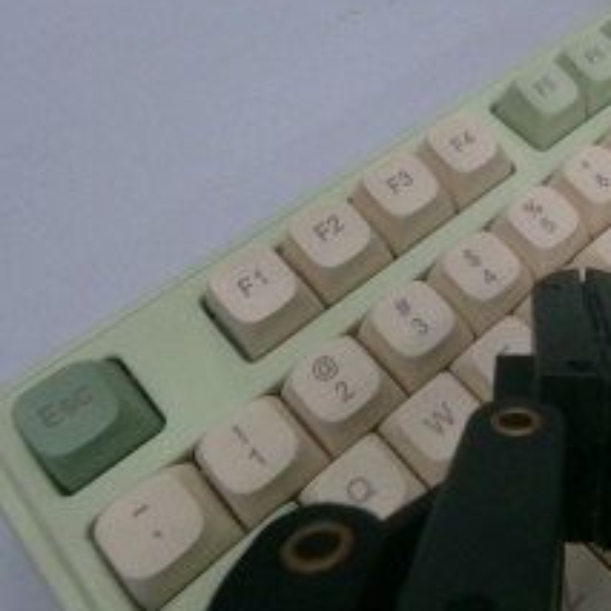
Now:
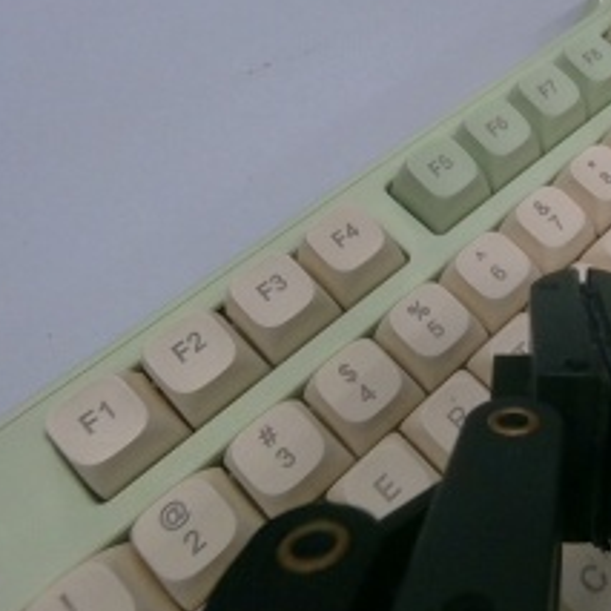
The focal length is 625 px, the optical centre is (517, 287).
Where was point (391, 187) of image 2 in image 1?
[496, 108]
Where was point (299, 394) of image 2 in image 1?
[422, 281]
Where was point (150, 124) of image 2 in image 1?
[249, 60]
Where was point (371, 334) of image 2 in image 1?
[483, 233]
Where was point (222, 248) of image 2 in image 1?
[323, 170]
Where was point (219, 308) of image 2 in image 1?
[351, 199]
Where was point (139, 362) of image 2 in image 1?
[286, 239]
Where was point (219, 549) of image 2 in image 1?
[366, 398]
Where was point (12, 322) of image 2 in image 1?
[135, 228]
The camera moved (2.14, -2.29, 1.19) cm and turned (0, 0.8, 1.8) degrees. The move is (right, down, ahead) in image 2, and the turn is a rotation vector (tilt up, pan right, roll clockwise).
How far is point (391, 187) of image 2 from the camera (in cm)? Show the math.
Match in image 1: (496, 108)
Lens distortion: small
Without the rotation = (496, 108) rotated by (0, -0.8, -1.8) degrees = (482, 109)
Parallax in x = 482 − 391 = 91 px
Pixels from centre = 482 − 517 = -35 px
Depth = (focal length × move right − pixels from centre × move ahead) ÷ parallax = (625 × 2.14 − (-35) × 1.19) ÷ 91 = (1337.5 − (-41.65)) ÷ 91 = 1379.15 ÷ 91 = 15.2 cm
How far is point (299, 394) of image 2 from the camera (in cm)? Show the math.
Match in image 1: (422, 281)
Lens distortion: small
Without the rotation = (422, 281) rotated by (0, -0.8, -1.8) degrees = (413, 284)
Parallax in x = 413 − 299 = 114 px
Pixels from centre = 413 − 517 = -104 px
Depth = (focal length × move right − pixels from centre × move ahead) ÷ parallax = (625 × 2.14 − (-104) × 1.19) ÷ 114 = (1337.5 − (-123.76)) ÷ 114 = 1461.26 ÷ 114 = 12.8 cm
